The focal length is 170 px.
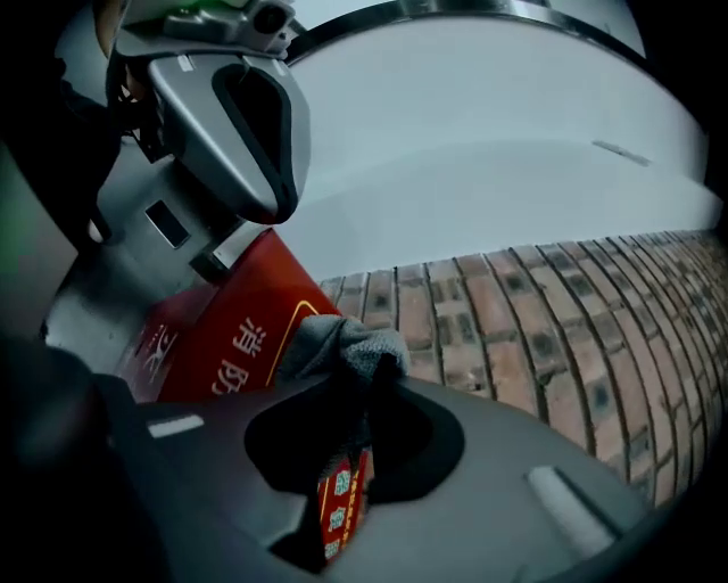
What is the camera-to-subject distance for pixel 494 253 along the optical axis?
286 mm

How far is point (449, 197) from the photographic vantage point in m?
0.282

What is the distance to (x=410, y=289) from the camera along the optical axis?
30.5 cm

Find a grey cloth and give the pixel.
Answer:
[340, 346]

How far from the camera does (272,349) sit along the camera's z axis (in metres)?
0.087

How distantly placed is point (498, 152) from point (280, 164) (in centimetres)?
38.8

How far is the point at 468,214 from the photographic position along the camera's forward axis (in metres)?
0.284

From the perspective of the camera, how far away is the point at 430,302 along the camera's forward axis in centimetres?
27.0

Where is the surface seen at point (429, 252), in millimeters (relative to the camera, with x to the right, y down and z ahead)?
(136, -67, 329)

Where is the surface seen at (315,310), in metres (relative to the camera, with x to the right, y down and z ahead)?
(-0.035, 0.019, 0.127)

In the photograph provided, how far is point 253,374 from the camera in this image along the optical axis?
7.0 centimetres

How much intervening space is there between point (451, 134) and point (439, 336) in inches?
14.39

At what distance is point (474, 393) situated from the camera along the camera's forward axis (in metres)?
0.159

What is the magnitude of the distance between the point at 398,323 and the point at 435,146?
0.335 meters

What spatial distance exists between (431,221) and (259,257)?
31.1 cm

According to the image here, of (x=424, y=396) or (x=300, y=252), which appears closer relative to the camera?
(x=424, y=396)

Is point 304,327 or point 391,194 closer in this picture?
point 304,327

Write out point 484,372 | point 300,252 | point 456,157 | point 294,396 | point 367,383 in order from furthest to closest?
point 300,252, point 456,157, point 484,372, point 367,383, point 294,396
